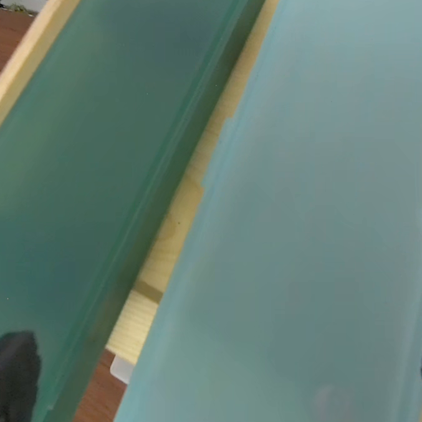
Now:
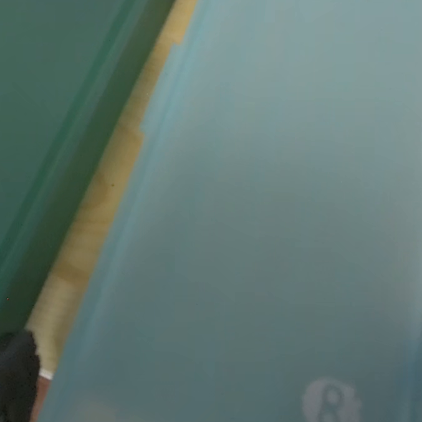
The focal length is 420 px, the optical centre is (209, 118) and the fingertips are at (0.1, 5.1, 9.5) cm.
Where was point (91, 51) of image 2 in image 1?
[167, 122]
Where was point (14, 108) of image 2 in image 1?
[111, 164]
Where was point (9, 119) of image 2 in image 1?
[108, 172]
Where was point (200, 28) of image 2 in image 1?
[249, 104]
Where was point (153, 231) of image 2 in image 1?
[209, 266]
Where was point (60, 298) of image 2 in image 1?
[142, 309]
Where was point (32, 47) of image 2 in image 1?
[124, 118]
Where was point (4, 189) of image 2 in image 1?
[104, 226]
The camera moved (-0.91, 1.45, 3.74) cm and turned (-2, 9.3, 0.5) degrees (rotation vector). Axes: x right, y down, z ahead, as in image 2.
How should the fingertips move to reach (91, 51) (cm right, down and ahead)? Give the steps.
Match in image 1: (167, 122)
Lens distortion: small, but non-square pixels can throw off triangulation
Depth ≈ 11.7 cm
Right of the camera ≈ -3.3 cm
Down from the camera ≈ -1.7 cm
From the fingertips = (right, down, depth) − fingertips = (-3.3, -1.7, 11.7) − (0.1, 5.1, 9.5) = (-3.4, -6.8, 2.2) cm
Between the fingers? no
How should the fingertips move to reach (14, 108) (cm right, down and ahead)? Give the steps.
Match in image 1: (111, 164)
Lens distortion: small, but non-square pixels can throw off triangulation
Depth ≈ 11.2 cm
Right of the camera = (x − centre x) × depth / focal length = (14 − 209) × 11.2 / 420 = -5.2 cm
Down from the camera = (y − centre y) × depth / focal length = (108 − 118) × 11.2 / 420 = -0.3 cm
From the fingertips = (right, down, depth) − fingertips = (-5.2, -0.3, 11.2) − (0.1, 5.1, 9.5) = (-5.3, -5.4, 1.7) cm
Between the fingers? no
